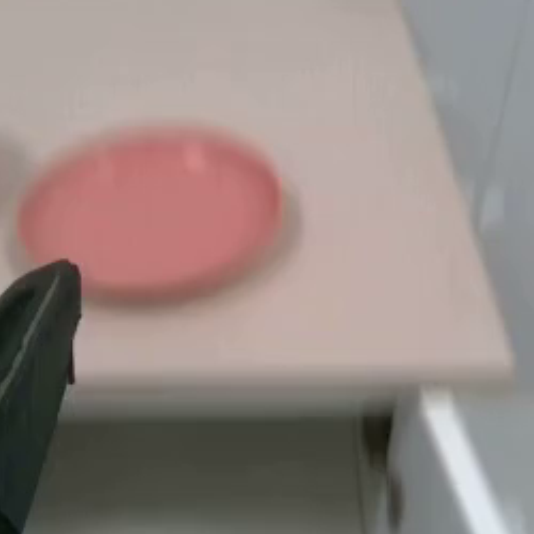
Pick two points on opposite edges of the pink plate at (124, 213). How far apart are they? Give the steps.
Actual span ≈ 17.6 cm
Opposite edges: (20, 213), (280, 213)
Apparent span = 280 − 20 = 260 px
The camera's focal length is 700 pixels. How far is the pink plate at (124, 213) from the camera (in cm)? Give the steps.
Distance = focal length × actual span / apparent span = 700 × 17.6 / 260 = 47.4 cm
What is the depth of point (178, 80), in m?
0.646
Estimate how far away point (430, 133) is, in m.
0.586
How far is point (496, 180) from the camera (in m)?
1.034
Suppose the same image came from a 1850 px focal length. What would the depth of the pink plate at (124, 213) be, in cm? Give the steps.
Distance = focal length × actual span / apparent span = 1850 × 17.6 / 260 = 125.2 cm
